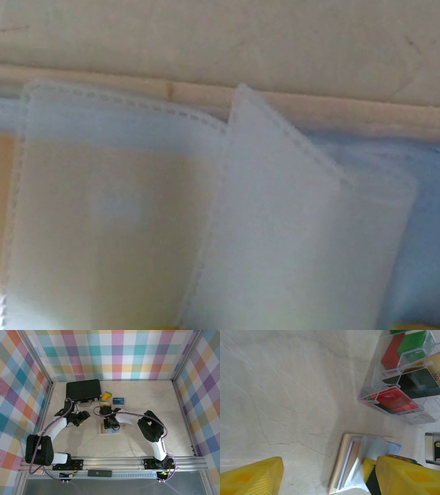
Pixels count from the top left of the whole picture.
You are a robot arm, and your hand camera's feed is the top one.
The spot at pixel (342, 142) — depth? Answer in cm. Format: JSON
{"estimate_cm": 8.5}
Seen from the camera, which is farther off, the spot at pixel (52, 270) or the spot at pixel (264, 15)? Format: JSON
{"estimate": "spot at pixel (52, 270)"}
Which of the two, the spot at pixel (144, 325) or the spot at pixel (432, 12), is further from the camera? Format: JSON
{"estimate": "spot at pixel (144, 325)"}
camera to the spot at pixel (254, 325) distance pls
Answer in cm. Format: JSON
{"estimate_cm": 8.7}
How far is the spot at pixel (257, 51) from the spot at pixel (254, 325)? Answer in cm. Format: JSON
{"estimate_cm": 4.3}
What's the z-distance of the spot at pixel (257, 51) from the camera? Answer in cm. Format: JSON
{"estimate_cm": 8.5}
